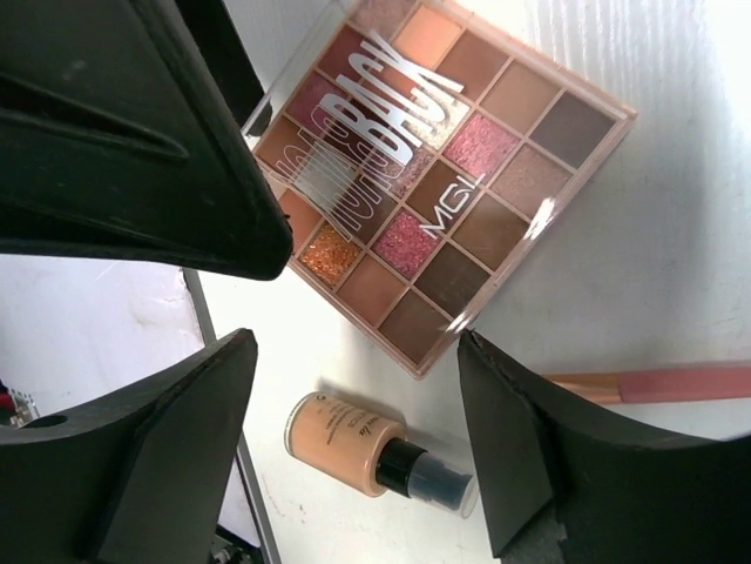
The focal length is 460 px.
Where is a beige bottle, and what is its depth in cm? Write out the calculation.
Location: (356, 445)
Edge pixels: (292, 413), (474, 504)
Apparent size = √((474 - 292)² + (504 - 413)²) = 203 px
Real size ≈ 9.6 cm
Depth = focal length · real size / apparent size = 460 · 9.6 / 203 = 21.8 cm
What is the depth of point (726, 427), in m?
0.147
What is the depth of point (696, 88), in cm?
12.5
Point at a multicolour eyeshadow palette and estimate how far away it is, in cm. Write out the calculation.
Location: (426, 143)
Edge pixels: (305, 278), (506, 35)
Apparent size = √((506 - 305)² + (278 - 35)²) = 315 px
Real size ≈ 10.3 cm
Depth = focal length · real size / apparent size = 460 · 10.3 / 315 = 15.0 cm
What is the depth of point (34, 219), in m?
0.080
